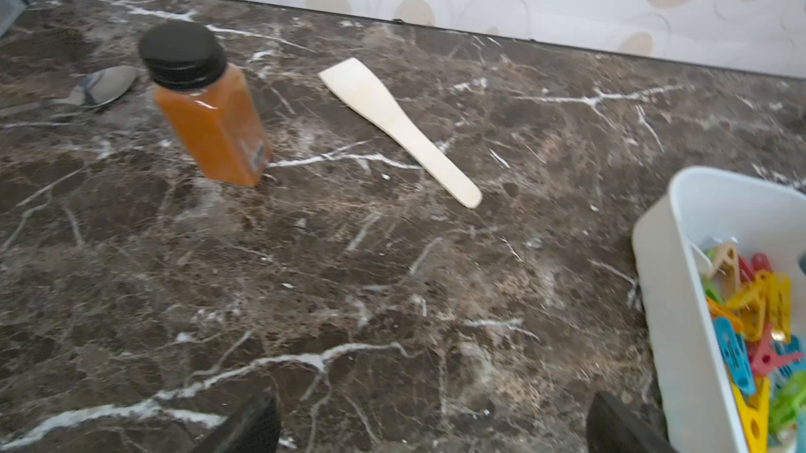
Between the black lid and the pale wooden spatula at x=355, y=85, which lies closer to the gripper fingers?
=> Should be the black lid.
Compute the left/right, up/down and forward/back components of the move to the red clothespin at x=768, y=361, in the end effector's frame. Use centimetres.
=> The hand-frame displacement from the fingertips to the red clothespin at x=768, y=361 is 26 cm right, 11 cm down and 12 cm forward.
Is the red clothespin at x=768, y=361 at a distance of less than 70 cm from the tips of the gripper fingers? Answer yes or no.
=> yes
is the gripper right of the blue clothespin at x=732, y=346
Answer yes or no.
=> no
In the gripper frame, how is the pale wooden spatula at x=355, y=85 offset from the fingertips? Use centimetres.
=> It's 8 cm left, 6 cm up and 30 cm forward.
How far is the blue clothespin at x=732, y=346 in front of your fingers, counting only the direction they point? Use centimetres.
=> I'd say 12 cm.
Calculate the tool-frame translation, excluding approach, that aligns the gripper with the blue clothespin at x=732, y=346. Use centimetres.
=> The in-plane displacement from the gripper axis to the blue clothespin at x=732, y=346 amounts to 23 cm right and 10 cm down.
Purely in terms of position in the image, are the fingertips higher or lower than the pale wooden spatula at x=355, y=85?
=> The fingertips are lower in the image.
